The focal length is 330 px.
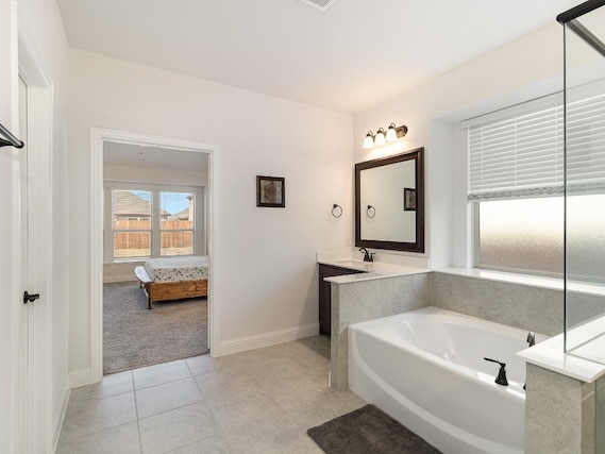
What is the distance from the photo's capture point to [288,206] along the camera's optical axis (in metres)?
3.55

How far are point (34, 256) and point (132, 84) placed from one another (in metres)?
1.71

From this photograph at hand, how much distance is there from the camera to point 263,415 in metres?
2.17

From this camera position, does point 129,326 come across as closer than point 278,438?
No

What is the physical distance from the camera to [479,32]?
2.24 meters

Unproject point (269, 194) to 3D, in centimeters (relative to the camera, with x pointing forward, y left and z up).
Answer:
(342, 34, 34)

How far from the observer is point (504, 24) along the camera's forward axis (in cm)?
214

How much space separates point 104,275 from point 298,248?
515 centimetres

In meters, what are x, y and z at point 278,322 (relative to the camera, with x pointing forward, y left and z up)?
(3.49, 0.25, -1.02)

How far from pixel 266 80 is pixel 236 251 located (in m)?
1.66

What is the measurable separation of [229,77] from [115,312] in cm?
370

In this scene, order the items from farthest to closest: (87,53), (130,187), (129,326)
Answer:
(130,187)
(129,326)
(87,53)

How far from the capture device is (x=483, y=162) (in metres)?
2.90

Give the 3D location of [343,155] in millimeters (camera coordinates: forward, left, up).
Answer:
(3925, -509, 863)

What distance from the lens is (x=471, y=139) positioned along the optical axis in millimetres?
2997

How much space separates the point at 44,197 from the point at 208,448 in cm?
165

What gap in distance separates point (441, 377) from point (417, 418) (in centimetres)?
34

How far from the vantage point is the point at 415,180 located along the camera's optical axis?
3170mm

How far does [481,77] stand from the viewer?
8.46ft

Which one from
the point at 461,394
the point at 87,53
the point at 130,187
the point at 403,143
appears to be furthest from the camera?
the point at 130,187

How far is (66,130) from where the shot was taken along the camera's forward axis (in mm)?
2483

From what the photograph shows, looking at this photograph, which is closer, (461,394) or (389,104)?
(461,394)

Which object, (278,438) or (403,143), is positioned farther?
(403,143)
